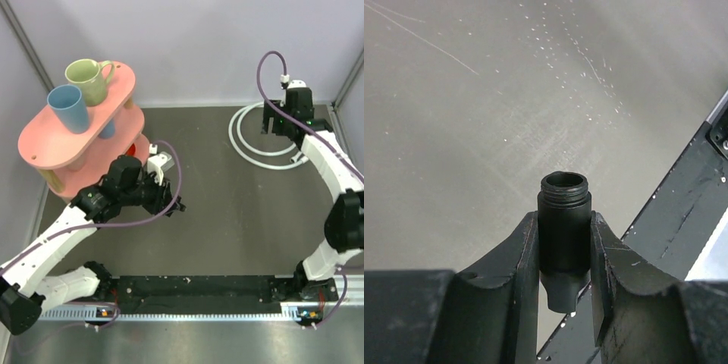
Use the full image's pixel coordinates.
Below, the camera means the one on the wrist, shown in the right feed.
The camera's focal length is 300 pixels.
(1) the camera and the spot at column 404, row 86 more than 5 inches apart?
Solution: Yes.
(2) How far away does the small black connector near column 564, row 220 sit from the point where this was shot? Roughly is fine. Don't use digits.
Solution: Five inches.
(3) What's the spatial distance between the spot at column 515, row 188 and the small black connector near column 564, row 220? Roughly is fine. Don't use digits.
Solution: Nine inches.
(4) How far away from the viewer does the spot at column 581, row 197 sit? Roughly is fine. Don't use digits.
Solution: Five inches.
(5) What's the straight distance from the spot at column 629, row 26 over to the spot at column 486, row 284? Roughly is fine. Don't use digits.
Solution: Seventeen inches.
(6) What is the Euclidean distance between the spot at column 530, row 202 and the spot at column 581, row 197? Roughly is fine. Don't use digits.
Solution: Nine inches.
